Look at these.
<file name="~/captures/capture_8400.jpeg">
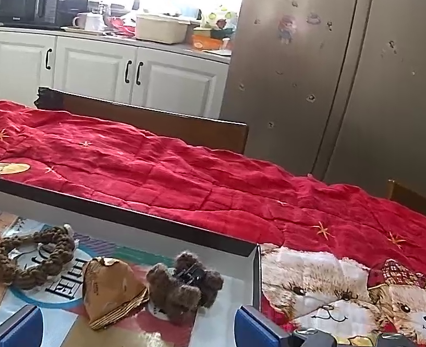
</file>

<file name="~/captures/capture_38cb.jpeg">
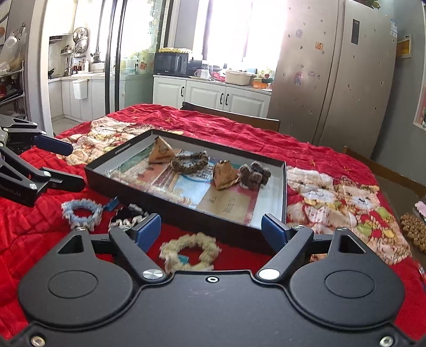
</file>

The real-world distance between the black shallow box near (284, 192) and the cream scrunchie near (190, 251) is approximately 17.9 centimetres.
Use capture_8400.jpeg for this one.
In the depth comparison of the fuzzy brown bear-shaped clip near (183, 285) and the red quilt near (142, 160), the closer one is the fuzzy brown bear-shaped clip.
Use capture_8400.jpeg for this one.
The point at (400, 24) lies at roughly 121.1 centimetres from the camera.
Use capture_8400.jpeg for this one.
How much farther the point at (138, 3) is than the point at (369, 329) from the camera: 179.0 centimetres.
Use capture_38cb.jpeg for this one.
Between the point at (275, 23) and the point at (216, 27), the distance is 74.0 centimetres.
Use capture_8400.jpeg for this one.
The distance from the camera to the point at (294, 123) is 141.0 centimetres.
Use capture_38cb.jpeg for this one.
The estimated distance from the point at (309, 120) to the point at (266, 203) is 124.5 centimetres.
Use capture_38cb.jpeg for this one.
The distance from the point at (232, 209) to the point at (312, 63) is 133.8 centimetres.
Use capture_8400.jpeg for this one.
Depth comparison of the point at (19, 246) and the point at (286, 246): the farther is the point at (286, 246).
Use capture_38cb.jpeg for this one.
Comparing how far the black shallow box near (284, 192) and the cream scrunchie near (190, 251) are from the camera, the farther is the black shallow box.
